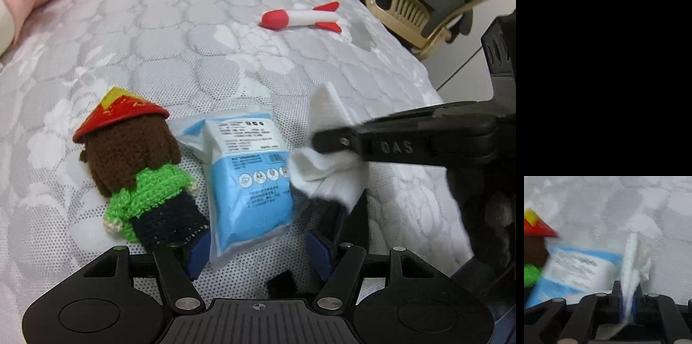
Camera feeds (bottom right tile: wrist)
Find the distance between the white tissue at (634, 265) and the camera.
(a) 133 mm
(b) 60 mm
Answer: (a)
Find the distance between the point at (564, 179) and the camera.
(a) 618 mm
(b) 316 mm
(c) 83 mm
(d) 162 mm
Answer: (b)
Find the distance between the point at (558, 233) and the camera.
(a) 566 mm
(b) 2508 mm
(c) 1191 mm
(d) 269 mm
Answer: (d)
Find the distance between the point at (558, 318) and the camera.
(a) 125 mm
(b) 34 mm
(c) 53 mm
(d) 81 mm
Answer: (d)
